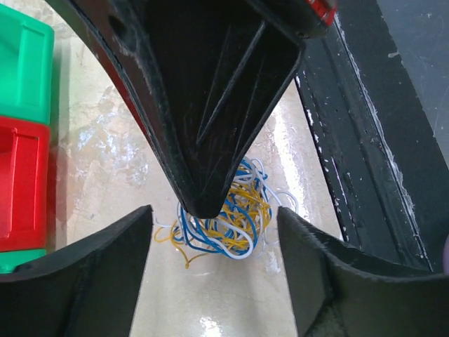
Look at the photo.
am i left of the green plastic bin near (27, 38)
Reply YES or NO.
NO
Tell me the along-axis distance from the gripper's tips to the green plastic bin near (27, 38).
21.1 cm
